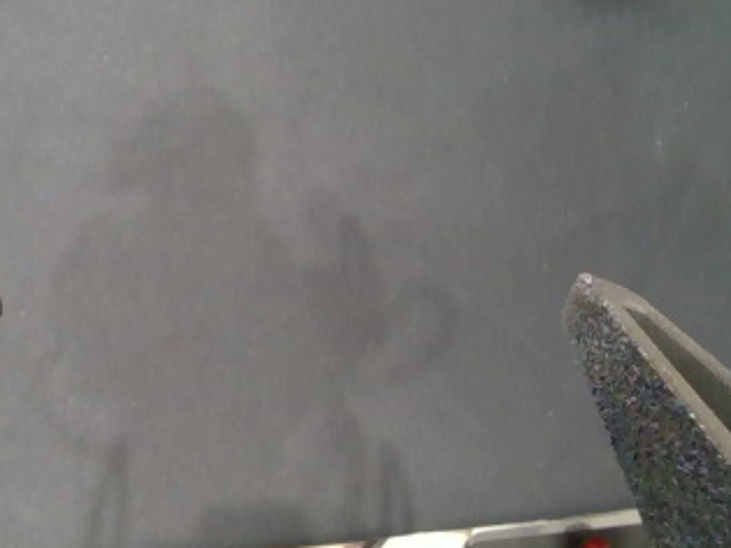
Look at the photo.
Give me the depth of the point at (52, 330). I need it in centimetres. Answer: It's roughly 28.6 cm from the lens.
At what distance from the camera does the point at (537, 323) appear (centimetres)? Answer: I'd say 32.1 cm.
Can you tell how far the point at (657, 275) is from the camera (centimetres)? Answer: About 33.6 cm from the camera.
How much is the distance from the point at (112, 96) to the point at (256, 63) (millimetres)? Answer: Close to 64 mm.
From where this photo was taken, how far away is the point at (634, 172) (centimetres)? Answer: The camera is 34.5 cm from the point at (634, 172).
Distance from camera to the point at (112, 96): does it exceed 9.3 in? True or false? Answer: True.
